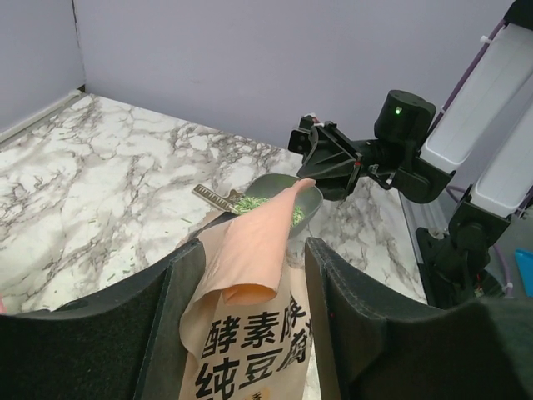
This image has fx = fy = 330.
Estimate the distance between the fingertips and the bag at (x=245, y=324). Give it in inches. Leave out the unit.
Answer:
2.1
